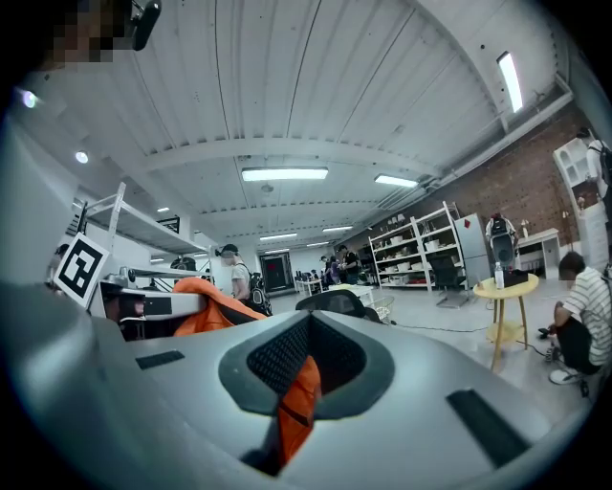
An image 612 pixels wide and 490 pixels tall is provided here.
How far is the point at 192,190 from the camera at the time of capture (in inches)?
88.32

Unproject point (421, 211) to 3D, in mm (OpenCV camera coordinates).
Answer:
(3297, -878, 3674)

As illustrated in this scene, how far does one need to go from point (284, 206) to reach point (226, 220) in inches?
68.87

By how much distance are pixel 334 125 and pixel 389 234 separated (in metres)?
3.967

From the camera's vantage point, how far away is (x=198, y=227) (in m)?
3.345

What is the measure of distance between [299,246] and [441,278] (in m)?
4.411

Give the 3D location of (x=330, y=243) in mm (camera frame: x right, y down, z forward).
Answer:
(811, 81, 5786)

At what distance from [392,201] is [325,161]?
279.7 cm

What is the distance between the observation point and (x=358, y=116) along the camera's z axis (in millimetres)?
1478

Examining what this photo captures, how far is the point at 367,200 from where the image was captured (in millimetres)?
4236

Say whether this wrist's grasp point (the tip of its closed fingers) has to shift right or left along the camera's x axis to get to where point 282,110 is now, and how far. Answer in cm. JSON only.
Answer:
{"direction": "left", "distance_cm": 30.4}

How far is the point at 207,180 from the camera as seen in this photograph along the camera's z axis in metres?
2.123

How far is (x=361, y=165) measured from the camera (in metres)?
2.484

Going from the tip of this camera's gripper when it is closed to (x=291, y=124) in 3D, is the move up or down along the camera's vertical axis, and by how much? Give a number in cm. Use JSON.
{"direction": "up", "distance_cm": 149.4}

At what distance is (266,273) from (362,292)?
395.8 centimetres

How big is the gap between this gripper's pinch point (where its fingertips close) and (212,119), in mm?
2074

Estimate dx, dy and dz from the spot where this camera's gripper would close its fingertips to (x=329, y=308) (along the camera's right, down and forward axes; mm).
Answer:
(101, 275, 565)

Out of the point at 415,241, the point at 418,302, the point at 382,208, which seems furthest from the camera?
the point at 382,208

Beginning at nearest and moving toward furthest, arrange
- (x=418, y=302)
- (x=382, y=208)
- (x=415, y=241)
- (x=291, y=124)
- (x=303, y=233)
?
1. (x=291, y=124)
2. (x=418, y=302)
3. (x=415, y=241)
4. (x=382, y=208)
5. (x=303, y=233)

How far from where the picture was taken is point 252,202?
3229 millimetres

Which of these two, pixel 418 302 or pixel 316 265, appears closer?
pixel 418 302

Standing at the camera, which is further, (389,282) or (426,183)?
(389,282)

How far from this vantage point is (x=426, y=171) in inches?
100.87

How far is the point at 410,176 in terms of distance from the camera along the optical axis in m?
3.047

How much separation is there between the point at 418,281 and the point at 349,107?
14.379 ft

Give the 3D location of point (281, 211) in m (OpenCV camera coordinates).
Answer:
(-0.787, -0.816, 3.928)

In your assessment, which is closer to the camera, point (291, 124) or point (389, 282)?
point (291, 124)
